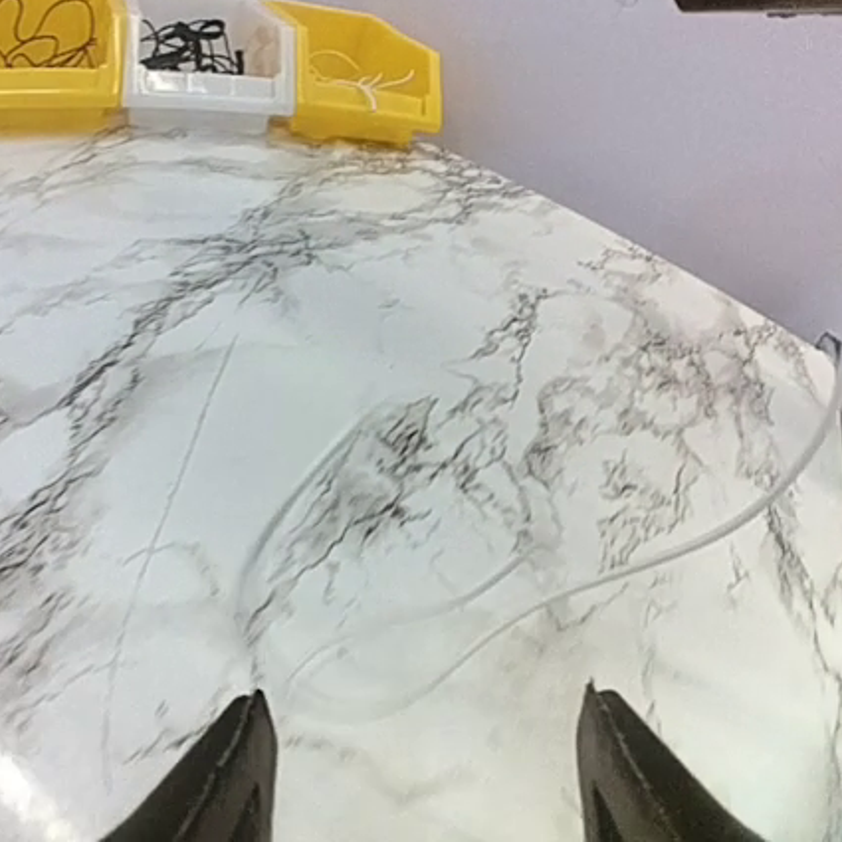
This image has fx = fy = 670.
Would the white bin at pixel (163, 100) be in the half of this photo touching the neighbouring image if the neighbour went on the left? Yes.
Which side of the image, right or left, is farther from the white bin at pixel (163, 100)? Right.
